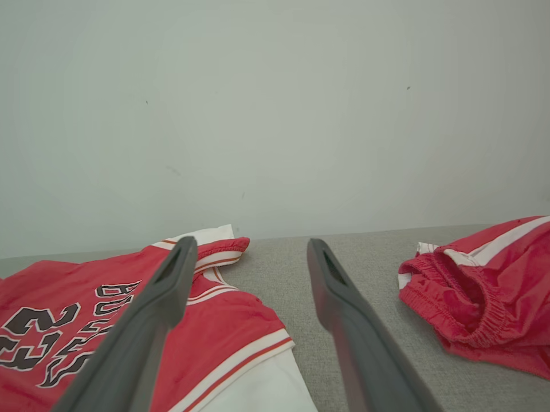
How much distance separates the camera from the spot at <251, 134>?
About 62.3 centimetres from the camera.
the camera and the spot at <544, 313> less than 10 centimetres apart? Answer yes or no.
no
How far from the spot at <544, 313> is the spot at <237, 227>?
59.4 centimetres
